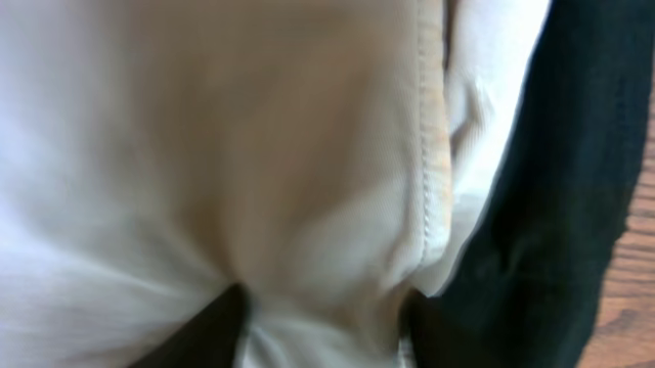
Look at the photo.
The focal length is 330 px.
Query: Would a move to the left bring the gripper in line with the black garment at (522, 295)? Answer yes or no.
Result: No
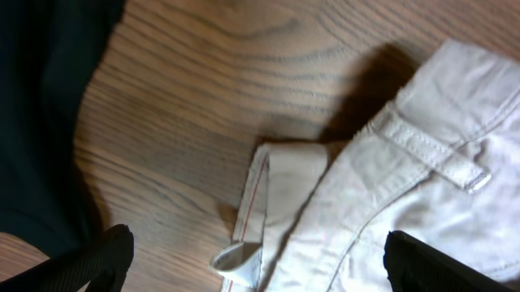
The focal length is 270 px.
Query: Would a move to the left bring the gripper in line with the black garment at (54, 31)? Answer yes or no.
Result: Yes
